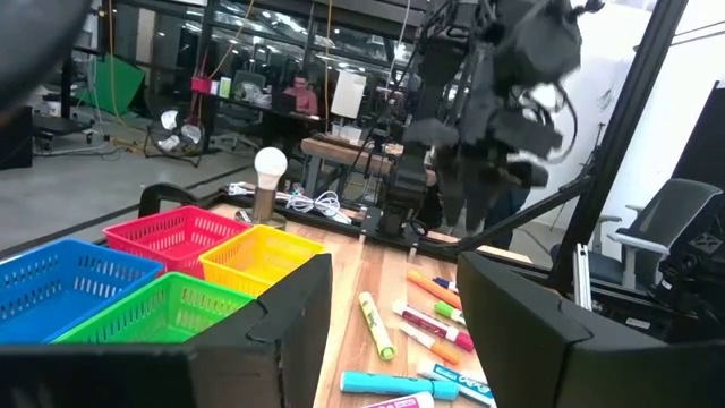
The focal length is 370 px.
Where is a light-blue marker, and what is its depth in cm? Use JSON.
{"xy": [383, 384], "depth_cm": 35.7}
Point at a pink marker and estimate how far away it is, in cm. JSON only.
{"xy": [403, 311], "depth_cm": 51.0}
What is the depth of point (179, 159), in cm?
431.4
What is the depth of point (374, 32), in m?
4.565
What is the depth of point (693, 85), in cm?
286.4
